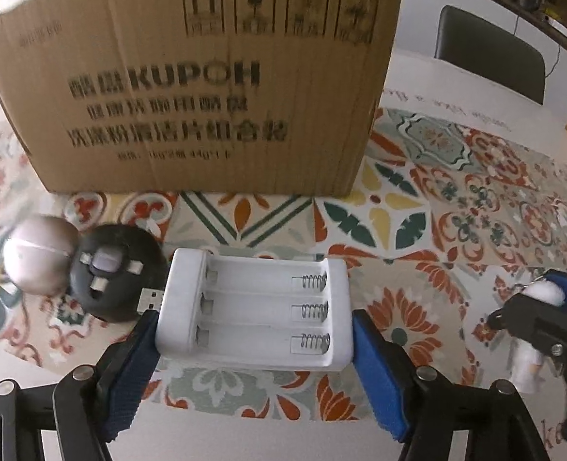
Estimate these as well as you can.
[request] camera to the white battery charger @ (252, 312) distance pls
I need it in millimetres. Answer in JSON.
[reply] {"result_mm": 118}
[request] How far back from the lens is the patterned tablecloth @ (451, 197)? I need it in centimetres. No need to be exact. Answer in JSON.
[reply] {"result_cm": 21}
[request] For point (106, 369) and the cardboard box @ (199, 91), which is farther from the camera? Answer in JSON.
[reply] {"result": "cardboard box @ (199, 91)"}
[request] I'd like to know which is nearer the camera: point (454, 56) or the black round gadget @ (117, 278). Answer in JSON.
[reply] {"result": "black round gadget @ (117, 278)"}
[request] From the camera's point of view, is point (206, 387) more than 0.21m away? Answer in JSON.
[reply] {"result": false}
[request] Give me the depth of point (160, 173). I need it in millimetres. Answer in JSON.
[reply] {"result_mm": 176}
